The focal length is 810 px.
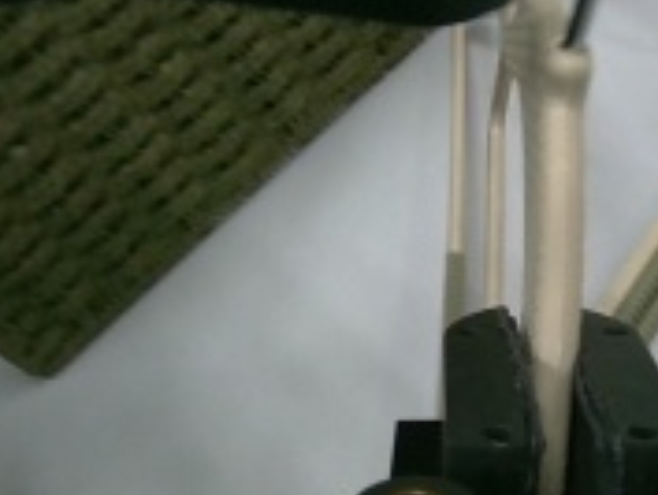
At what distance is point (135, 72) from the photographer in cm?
29.0

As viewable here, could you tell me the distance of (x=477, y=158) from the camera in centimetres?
27.8

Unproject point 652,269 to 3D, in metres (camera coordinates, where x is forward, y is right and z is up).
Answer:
(0.211, 0.088, -0.006)

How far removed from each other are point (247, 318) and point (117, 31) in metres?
0.10

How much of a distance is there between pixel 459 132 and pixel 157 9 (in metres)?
0.11

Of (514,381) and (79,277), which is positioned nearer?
(514,381)

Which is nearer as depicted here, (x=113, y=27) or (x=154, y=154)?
(x=113, y=27)

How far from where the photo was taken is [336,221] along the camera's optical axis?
29.7cm

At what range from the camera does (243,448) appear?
25.2cm

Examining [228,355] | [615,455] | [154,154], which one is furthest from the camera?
[154,154]

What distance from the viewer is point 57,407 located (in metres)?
0.31

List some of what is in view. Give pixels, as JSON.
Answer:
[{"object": "cream hanger", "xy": [552, 106]}]

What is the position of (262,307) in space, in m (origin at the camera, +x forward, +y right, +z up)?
(0.288, -0.022, -0.021)

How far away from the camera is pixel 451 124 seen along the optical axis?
0.30 meters

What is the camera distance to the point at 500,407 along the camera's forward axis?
0.08 meters

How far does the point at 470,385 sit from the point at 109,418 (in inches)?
9.00

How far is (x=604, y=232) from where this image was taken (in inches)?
9.10

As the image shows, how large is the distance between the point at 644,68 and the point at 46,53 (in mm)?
193
